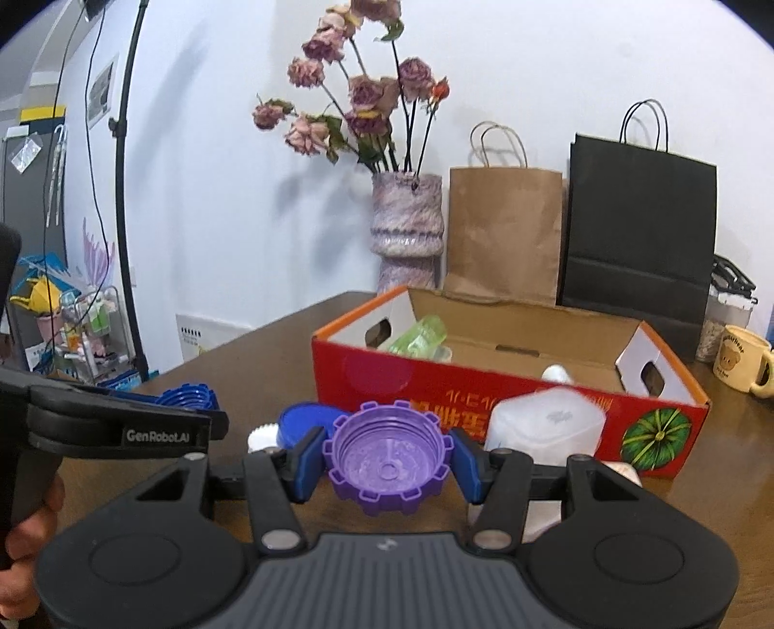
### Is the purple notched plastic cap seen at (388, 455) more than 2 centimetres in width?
yep

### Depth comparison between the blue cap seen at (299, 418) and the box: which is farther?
the box

